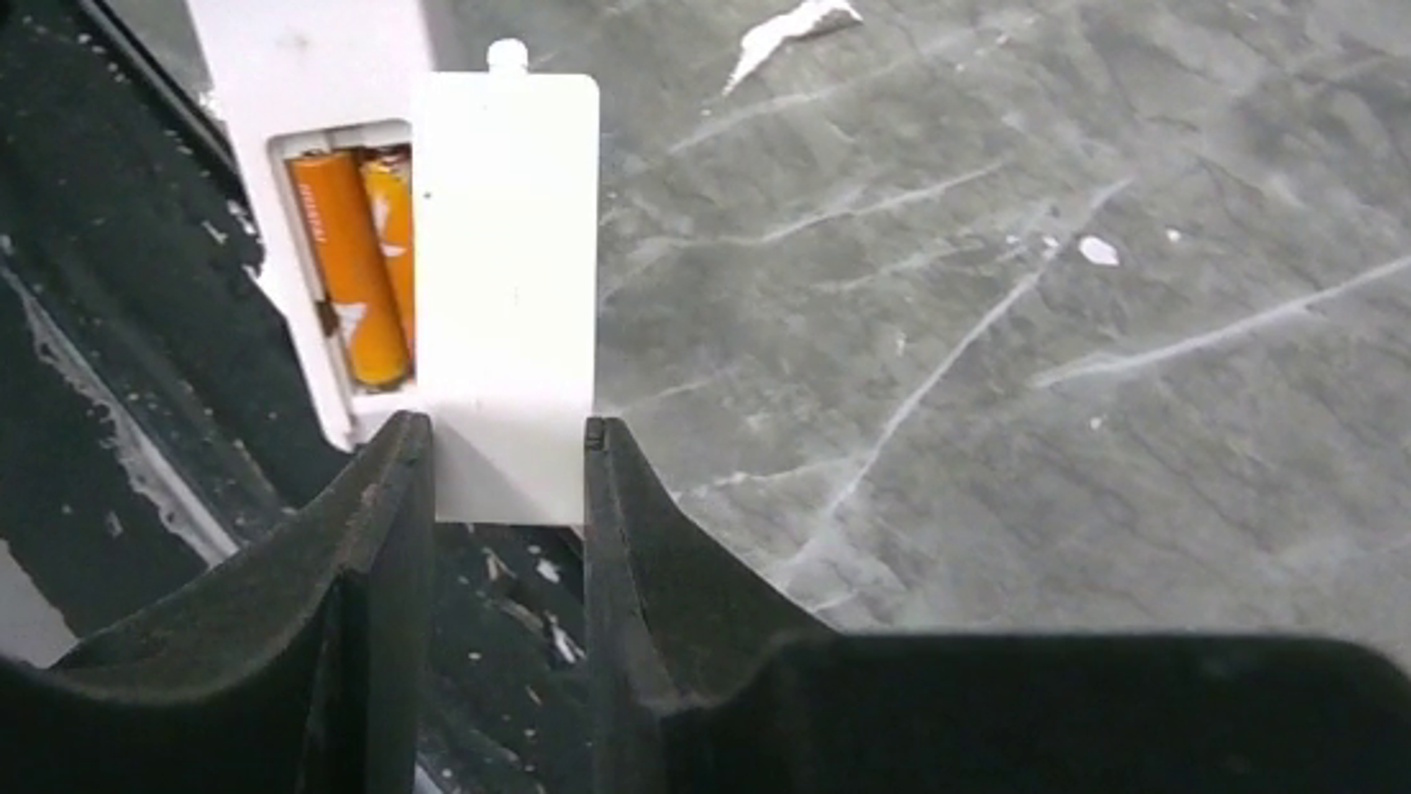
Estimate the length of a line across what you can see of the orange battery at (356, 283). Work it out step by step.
True size ≈ 4.1 cm
Endpoints: (319, 155), (386, 384)
Apparent size = √((386 − 319)² + (384 − 155)²) = 239 px
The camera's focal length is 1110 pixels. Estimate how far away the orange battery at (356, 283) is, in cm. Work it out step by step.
Depth = focal length × true size ÷ apparent size = 1110 × 4.1 ÷ 239 = 19.0 cm
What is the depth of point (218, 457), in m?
0.296
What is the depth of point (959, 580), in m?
0.254
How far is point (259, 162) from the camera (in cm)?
17.3
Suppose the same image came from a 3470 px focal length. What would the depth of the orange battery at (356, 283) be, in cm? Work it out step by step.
Depth = focal length × true size ÷ apparent size = 3470 × 4.1 ÷ 239 = 59.5 cm
